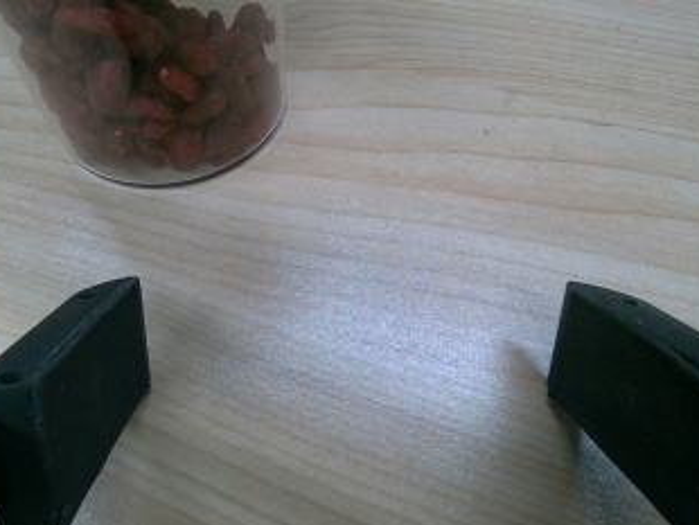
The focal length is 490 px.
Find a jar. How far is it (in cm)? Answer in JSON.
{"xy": [154, 75], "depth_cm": 9.9}
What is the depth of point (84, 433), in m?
0.066
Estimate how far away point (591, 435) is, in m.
0.077
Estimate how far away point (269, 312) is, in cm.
10.8
